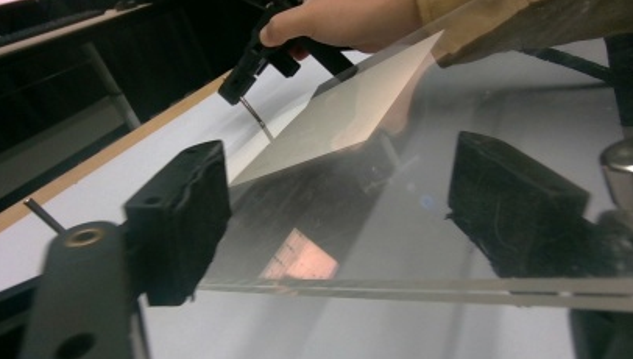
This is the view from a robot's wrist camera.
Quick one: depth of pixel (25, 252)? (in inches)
11.9 in
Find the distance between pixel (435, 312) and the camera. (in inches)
7.1 in
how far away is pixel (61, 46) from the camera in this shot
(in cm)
107.4 cm
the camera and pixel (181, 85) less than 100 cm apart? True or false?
False
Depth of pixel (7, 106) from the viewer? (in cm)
147.8 cm
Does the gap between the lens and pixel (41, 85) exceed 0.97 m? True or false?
True
